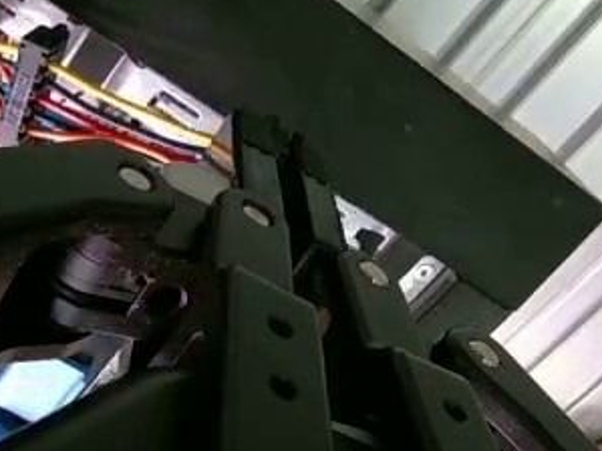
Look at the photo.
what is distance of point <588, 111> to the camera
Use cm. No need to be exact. 39 centimetres
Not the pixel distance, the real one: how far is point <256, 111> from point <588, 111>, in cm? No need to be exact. 25 centimetres
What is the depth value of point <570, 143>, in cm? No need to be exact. 40 centimetres
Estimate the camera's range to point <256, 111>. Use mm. 182 millimetres
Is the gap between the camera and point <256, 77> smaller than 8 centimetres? no
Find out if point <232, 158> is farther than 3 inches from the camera yes
